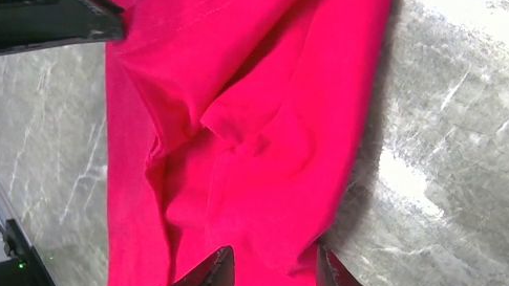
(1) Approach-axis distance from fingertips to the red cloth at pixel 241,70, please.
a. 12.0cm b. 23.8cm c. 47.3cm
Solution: a
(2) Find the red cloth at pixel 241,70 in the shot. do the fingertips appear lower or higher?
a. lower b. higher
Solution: a
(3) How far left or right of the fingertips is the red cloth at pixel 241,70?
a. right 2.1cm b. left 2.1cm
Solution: b
